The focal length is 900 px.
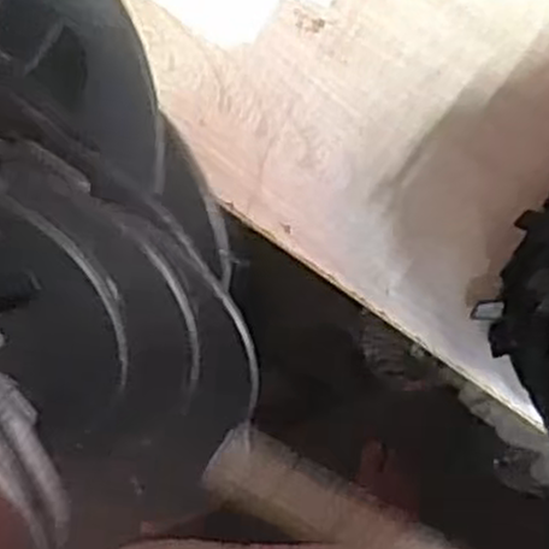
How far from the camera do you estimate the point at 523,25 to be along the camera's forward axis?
530mm

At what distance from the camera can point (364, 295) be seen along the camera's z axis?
1.703ft

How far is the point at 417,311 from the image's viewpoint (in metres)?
0.518

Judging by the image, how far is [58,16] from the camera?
0.667ft

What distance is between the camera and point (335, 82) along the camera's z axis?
0.531m

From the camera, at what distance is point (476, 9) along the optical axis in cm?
53.2

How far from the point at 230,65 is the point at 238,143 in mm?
43

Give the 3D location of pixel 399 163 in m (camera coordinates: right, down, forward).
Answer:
(0.072, -0.063, 0.527)

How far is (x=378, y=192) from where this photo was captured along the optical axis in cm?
52.5

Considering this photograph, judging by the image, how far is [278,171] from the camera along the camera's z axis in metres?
0.522

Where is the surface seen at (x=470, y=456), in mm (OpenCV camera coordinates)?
(280, 261, 1257)

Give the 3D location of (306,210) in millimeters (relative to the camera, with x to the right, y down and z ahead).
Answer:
(19, -36, 522)

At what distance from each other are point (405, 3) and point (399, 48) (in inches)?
1.03

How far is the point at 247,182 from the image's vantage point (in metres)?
0.518
